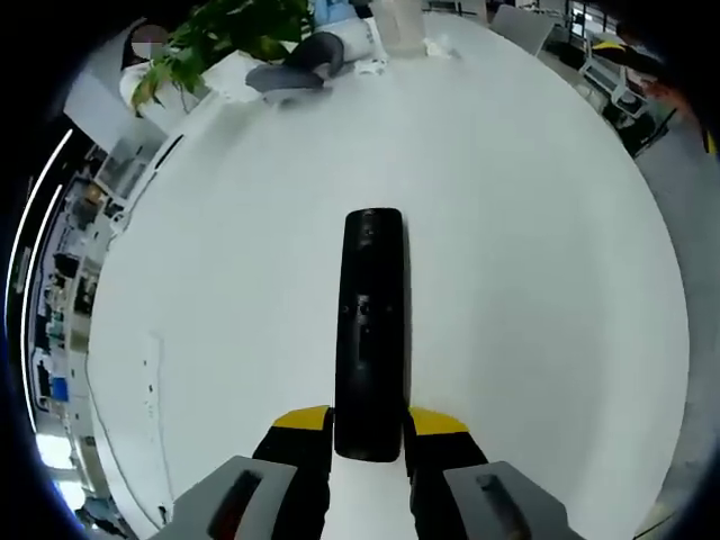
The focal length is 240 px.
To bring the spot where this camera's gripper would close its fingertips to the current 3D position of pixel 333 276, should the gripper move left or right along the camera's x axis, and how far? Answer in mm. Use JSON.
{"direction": "left", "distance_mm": 23}

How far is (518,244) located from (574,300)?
0.06 meters

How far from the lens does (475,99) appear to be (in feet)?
0.61

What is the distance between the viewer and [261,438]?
0.434ft

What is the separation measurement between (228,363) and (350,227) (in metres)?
0.14

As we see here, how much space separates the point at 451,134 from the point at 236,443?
1.044 feet

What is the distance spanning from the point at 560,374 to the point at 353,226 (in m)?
0.16

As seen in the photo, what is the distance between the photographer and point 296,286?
0.16m

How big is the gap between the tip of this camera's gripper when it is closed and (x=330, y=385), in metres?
0.03

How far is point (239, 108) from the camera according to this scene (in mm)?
312

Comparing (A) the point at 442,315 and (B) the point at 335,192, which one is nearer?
(A) the point at 442,315

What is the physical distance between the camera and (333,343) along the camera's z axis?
14.3cm

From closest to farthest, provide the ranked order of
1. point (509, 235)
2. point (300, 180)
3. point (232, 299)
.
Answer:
point (509, 235) → point (232, 299) → point (300, 180)

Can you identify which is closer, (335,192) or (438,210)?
(438,210)

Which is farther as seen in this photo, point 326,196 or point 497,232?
point 326,196

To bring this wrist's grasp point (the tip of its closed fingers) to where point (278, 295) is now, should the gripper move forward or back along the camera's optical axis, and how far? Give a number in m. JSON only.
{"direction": "forward", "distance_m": 0.037}

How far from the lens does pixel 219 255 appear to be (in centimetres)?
18.8

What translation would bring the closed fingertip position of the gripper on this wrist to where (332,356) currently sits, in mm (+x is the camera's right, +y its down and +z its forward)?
(-22, -9, 16)

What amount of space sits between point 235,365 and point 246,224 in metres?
0.12

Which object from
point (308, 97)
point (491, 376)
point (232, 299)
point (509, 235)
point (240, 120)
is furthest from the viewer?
point (240, 120)

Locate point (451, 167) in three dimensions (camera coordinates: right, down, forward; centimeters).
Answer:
(6.2, -9.6, 16.3)

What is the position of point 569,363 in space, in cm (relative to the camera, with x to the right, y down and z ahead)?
(12.5, 4.8, 10.6)

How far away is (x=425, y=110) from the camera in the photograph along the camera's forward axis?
0.19 meters

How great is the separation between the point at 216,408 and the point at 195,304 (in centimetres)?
9.9

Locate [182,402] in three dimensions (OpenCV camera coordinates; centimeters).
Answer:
(-18.2, 10.9, 15.4)

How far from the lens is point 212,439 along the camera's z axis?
0.14 meters

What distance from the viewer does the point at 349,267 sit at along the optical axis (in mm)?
140
